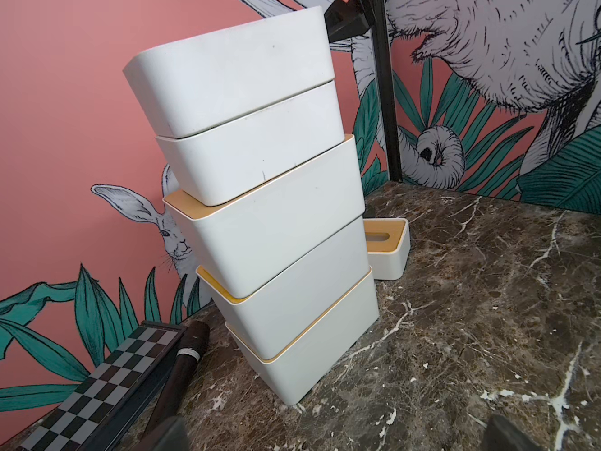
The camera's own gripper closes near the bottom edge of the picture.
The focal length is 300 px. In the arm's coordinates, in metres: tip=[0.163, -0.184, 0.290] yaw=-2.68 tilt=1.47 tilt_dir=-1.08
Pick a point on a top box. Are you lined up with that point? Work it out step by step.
Top box: at (205, 79)
Going straight down, the gripper lands: below the image
Error right in the image ≈ -0.080 m
Error up in the image ≈ 0.225 m
Image right, in the arm's axes = (cos(yaw), sin(yaw)) = (cos(-2.68), sin(-2.68)) = (-0.895, -0.445)
Image up, in the arm's axes = (-sin(yaw), cos(yaw)) = (0.445, -0.895)
Move = error right · image right + error up · image up = -0.080 · (-0.895, -0.445) + 0.225 · (0.445, -0.895) = (0.172, -0.166) m
New position = tip + move = (0.163, -0.184) + (0.172, -0.166) = (0.335, -0.350) m
Length of the move = √(0.172² + (-0.166)²) = 0.239 m
Lined up (within 0.02 m)? 0.239 ≥ 0.02, so no
